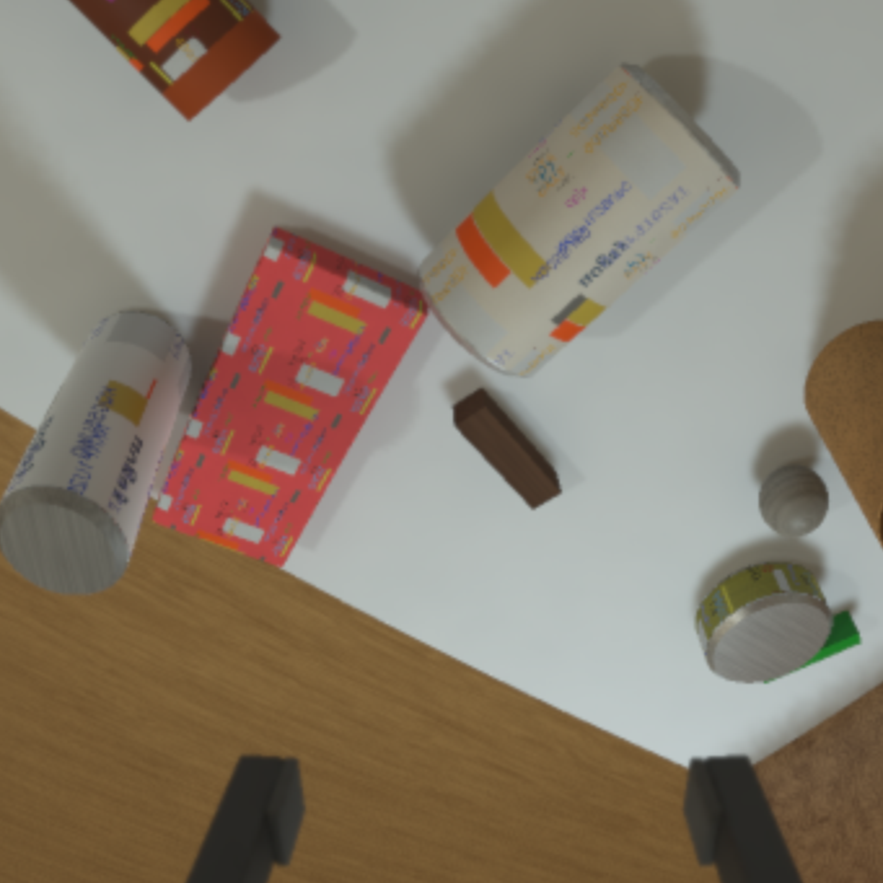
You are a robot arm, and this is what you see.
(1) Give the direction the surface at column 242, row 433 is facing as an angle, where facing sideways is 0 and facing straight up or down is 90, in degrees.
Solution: 90°
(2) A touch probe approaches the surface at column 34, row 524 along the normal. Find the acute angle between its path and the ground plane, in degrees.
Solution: 90°
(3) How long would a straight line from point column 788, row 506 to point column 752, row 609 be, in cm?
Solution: 8.1 centimeters
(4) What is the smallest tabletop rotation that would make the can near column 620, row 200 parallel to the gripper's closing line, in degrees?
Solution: 47°
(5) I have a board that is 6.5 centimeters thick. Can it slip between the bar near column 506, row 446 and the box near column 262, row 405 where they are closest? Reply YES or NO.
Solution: NO
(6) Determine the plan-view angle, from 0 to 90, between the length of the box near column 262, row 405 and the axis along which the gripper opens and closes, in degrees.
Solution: 60°
